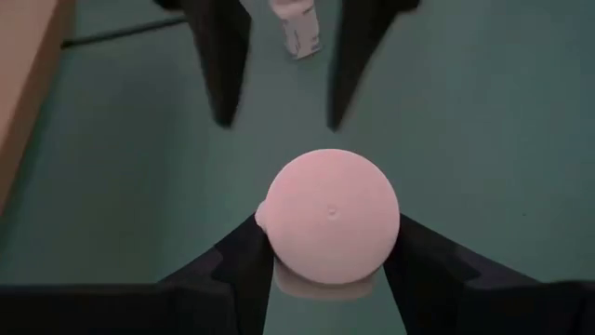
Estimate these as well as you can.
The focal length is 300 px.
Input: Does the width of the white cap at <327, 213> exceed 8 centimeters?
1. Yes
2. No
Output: 2
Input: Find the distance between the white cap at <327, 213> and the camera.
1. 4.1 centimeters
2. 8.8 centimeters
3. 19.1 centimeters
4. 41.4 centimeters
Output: 2
